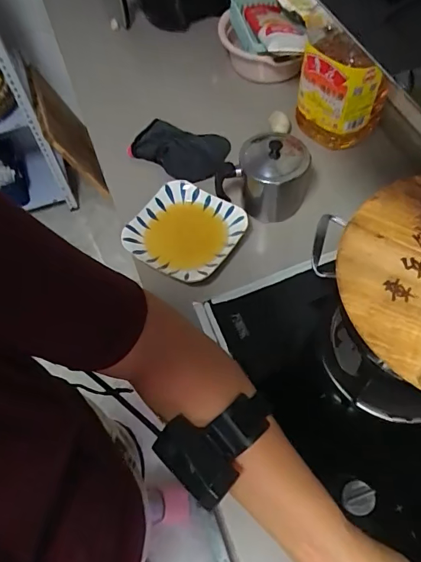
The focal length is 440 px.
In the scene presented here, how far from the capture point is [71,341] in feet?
3.028

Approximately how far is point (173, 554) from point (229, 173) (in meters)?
1.019

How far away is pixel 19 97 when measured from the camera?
4.419 feet

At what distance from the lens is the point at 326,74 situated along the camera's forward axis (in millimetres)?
767

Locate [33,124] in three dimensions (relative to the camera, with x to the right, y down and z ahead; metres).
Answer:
(-0.568, -0.501, 1.422)

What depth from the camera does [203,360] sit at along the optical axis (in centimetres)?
39.2

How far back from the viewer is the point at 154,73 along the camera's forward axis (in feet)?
4.189

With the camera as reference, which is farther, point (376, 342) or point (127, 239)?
point (127, 239)

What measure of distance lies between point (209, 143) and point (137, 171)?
31.49 inches

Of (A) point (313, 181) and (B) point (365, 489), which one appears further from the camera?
(A) point (313, 181)

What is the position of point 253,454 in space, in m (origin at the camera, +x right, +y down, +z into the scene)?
(0.036, 0.145, 0.373)

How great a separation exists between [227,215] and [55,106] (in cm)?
100.4

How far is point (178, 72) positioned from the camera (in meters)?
1.194

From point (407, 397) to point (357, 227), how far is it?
254 millimetres

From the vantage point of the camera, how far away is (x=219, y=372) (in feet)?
1.283

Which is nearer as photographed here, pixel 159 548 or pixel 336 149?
pixel 336 149

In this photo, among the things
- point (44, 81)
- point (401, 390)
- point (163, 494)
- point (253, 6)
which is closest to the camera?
point (401, 390)

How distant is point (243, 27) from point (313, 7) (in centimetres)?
16.5

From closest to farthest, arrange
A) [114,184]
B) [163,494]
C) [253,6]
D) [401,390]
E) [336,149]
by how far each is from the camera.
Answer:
[401,390], [336,149], [253,6], [163,494], [114,184]

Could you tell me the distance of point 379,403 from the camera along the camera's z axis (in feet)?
2.065

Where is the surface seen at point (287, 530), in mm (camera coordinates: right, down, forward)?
(63, 203, 361)

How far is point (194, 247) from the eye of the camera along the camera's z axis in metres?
0.794

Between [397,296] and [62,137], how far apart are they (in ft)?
4.354
